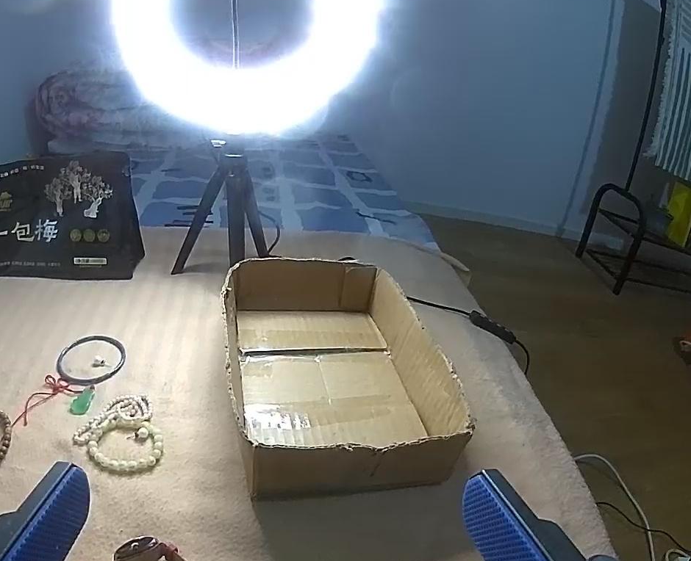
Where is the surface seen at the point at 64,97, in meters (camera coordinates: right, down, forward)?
(-0.745, -0.539, 1.003)

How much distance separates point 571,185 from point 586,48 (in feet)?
2.227

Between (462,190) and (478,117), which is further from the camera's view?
(462,190)

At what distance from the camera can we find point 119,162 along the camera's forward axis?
486 millimetres

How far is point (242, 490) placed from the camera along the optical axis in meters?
0.297

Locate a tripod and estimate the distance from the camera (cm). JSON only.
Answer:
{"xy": [235, 202], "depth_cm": 50.2}

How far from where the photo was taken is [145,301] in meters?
0.491

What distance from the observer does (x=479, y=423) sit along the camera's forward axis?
0.404m

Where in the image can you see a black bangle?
(92,357)

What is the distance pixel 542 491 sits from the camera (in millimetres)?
341

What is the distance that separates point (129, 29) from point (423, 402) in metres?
0.484

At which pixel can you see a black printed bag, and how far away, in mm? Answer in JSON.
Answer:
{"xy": [59, 218], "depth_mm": 494}

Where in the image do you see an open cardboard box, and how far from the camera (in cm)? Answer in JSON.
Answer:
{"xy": [342, 368], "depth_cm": 43.4}

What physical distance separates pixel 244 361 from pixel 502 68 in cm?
180.4

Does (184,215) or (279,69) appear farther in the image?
(184,215)

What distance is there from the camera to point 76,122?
3.429ft

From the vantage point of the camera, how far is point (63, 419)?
314mm

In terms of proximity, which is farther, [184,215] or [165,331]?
[184,215]

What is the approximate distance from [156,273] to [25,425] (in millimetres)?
288

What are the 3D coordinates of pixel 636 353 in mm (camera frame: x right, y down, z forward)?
(969, 201, 1249)

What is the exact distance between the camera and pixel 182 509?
0.270m
